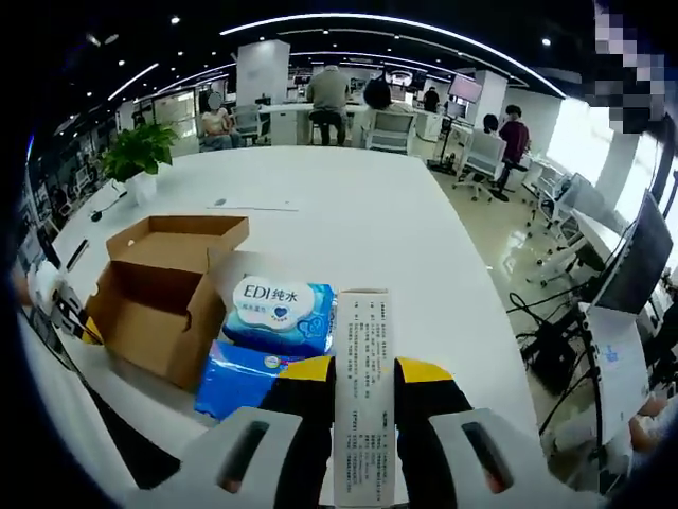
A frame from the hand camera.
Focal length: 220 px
- Is it the case that point x=351, y=314 is closer to the camera than point x=349, y=278?
Options: No | Yes
- Yes
- What's the distance between point x=349, y=278 and point x=501, y=207?
Options: 348.5 cm | 187.6 cm
- 348.5 cm
- What's the camera depth reading for point x=296, y=278?
Options: 26.5 cm | 14.6 cm | 86.9 cm | 47.9 cm
- 47.9 cm
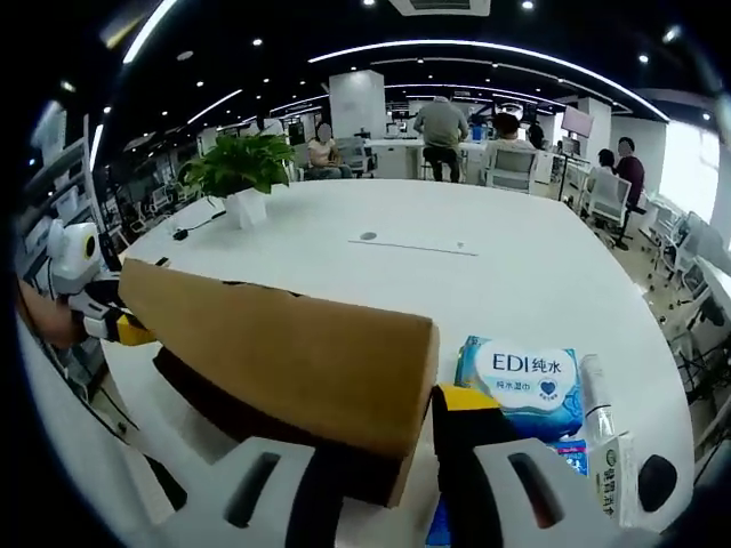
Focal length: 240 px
- Is it the case that point x=398, y=93 is closer to the camera than point x=511, y=110?
Options: Yes | No
- No
- What's the distance between point x=492, y=356 and point x=338, y=184?
Options: 179.1 cm | 98.1 cm | 53.7 cm
- 98.1 cm
- What's the camera depth reading for point x=484, y=373?
Options: 18.6 cm | 30.3 cm
- 18.6 cm
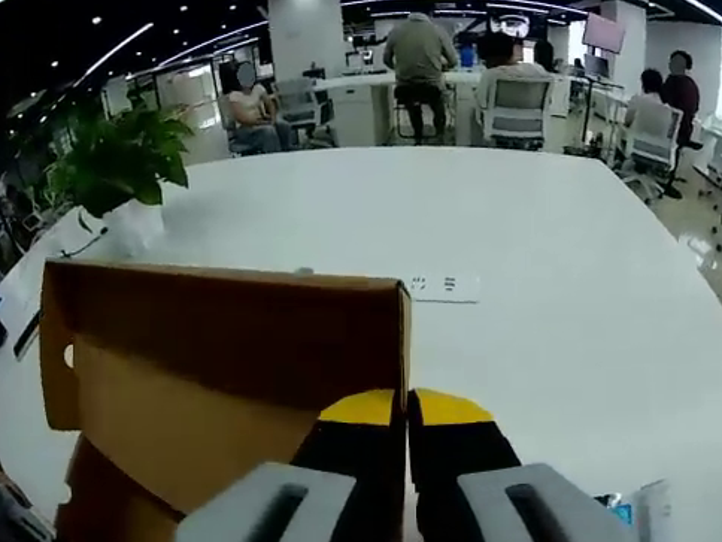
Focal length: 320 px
- Is it the case that point x=652, y=341 is closer to the camera than point x=369, y=78?
Options: Yes | No
- Yes
- What's the distance between point x=273, y=132 and point x=279, y=5?
Options: 1308.3 cm | 342.8 cm | 175.4 cm | 669.7 cm
- 342.8 cm
- What's the camera depth reading for point x=279, y=5?
Options: 252.5 cm | 368.1 cm | 536.6 cm
- 368.1 cm
